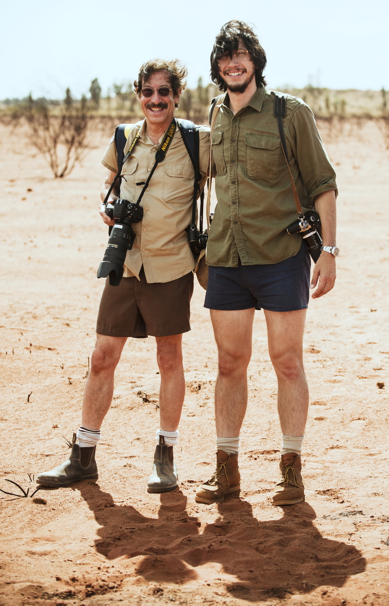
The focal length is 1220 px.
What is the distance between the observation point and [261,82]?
5.61m

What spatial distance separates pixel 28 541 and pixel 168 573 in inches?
31.1

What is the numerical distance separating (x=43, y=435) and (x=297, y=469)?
207 cm

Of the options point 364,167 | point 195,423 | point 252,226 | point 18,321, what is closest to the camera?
point 252,226

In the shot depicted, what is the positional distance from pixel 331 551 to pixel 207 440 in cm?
244

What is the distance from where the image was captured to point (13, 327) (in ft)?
36.2

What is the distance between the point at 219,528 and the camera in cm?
533

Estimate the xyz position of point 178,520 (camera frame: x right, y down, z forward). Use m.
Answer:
(-0.07, 0.97, 5.45)

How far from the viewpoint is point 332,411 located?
26.1 feet

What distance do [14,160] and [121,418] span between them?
33.2 meters

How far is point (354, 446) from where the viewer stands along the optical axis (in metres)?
6.97

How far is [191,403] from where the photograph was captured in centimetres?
832

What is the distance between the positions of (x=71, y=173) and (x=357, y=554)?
99.0 feet

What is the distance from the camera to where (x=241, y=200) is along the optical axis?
5504mm

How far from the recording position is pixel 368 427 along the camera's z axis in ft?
24.5

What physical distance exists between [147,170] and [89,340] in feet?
16.1

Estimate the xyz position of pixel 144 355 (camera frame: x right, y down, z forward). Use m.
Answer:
(-0.41, 0.43, 10.09)

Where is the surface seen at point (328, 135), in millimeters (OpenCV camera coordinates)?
(5942, -7446, 54437)

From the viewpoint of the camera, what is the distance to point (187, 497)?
595cm

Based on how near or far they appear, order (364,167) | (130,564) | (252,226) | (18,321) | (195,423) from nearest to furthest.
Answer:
(130,564) → (252,226) → (195,423) → (18,321) → (364,167)

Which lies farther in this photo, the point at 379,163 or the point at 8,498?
the point at 379,163

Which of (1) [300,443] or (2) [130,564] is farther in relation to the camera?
(1) [300,443]
